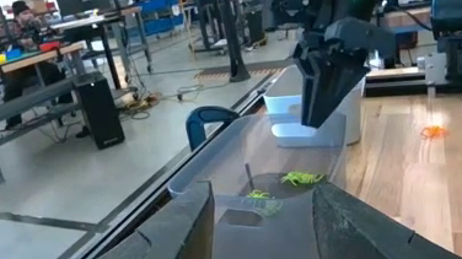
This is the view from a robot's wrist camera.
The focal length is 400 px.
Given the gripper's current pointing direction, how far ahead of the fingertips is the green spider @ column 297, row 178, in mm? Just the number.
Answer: 342
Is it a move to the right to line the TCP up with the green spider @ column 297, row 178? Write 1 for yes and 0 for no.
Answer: 1
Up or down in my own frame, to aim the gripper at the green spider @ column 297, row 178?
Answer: down
